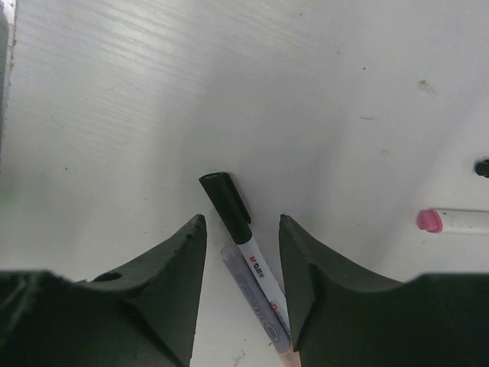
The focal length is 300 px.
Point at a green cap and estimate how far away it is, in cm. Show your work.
Pixel: (218, 183)
Edge pixels: (212, 173), (249, 239)
Span in pixels = √((249 − 212)² + (239 − 173)²) = 76 px
Real span ≈ 4.2 cm
Distance = focal length × real span ÷ span in pixels = 300 × 4.2 ÷ 76 = 16.6 cm
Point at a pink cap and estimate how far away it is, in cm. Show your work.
Pixel: (429, 222)
Edge pixels: (429, 209), (429, 232)
Span in pixels = 232 − 209 = 23 px
Real span ≈ 1.2 cm
Distance = focal length × real span ÷ span in pixels = 300 × 1.2 ÷ 23 = 15.7 cm
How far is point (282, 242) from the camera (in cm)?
13.2
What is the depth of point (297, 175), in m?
0.157
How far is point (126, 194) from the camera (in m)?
0.161
